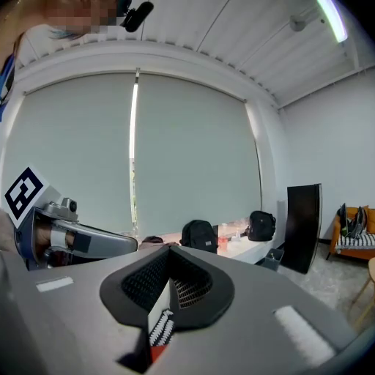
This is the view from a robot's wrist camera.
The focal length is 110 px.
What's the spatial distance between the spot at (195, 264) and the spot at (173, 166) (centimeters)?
Best guess: 99.5 cm.

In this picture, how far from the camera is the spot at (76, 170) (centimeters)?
Estimated at 65.9 cm.

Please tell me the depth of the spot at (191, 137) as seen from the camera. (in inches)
It's about 44.3 in away.

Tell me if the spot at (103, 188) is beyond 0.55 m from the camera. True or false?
True.

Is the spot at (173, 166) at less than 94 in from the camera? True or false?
True.

